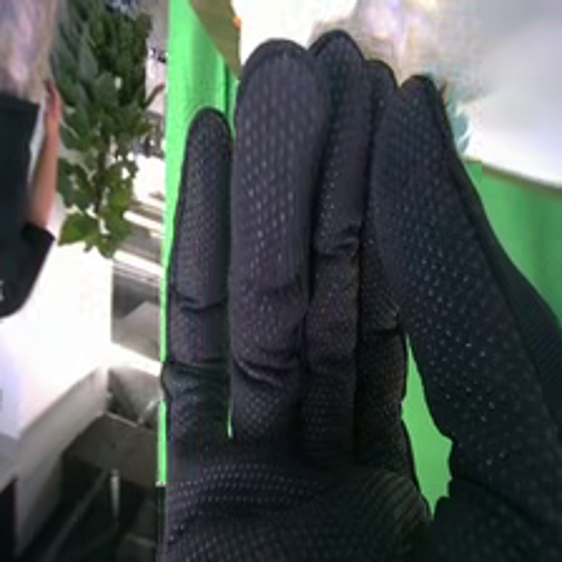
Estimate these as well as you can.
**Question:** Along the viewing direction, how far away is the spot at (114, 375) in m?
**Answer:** Its depth is about 3.41 metres.

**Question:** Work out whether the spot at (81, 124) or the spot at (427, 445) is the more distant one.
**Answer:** Farther: the spot at (81, 124)

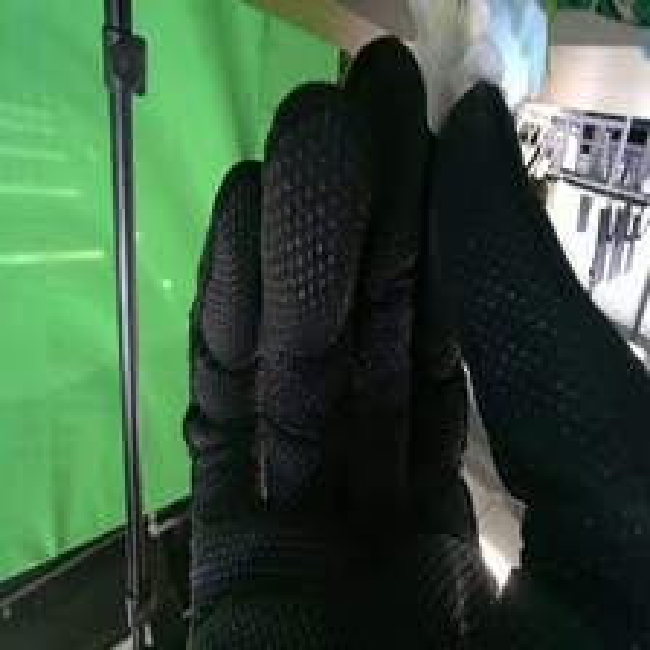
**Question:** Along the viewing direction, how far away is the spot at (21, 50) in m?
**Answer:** Its depth is about 0.76 metres.

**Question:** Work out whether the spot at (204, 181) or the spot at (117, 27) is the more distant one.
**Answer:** Farther: the spot at (204, 181)

